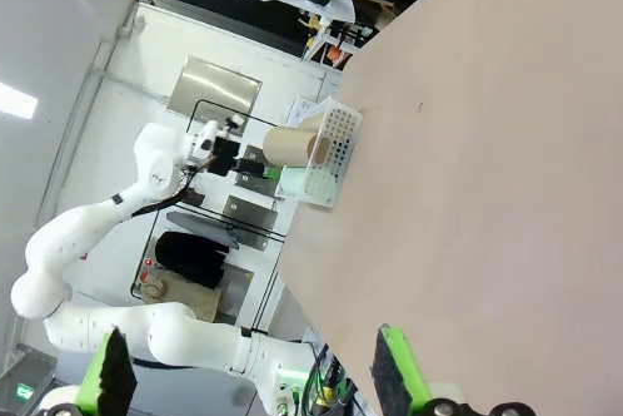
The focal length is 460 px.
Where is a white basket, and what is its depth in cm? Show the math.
Location: (340, 120)
Edge pixels: (303, 200), (340, 104)
Size in pixels = √((340 − 303)² + (200 − 104)²) = 103 px
Actual size ≈ 19.0 cm
Distance = focal length × actual size / size in pixels = 460 × 19.0 / 103 = 84.9 cm
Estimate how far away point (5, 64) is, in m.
2.463
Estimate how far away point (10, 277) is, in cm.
376.5
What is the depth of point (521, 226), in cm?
31.1
